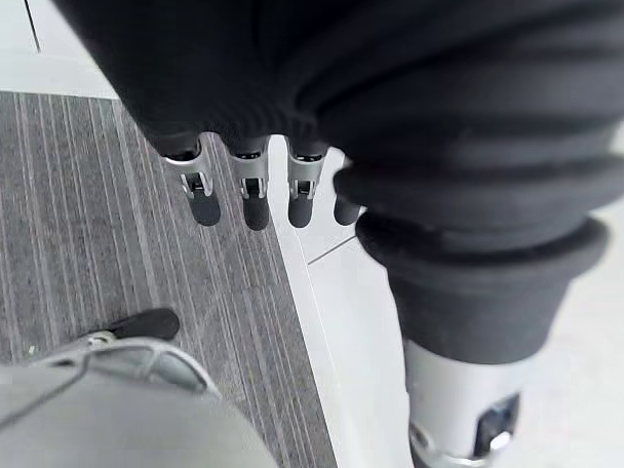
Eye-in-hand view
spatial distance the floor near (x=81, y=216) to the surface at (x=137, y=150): 14.3 centimetres
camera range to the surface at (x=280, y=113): 7.2 centimetres
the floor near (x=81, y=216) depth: 50.0 centimetres
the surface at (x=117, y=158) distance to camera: 53.9 centimetres
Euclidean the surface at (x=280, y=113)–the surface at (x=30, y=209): 57.7 centimetres
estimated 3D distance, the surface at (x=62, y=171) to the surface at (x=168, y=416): 54.0 centimetres
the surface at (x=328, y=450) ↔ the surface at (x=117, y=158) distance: 65.1 centimetres
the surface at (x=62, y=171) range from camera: 50.1 centimetres
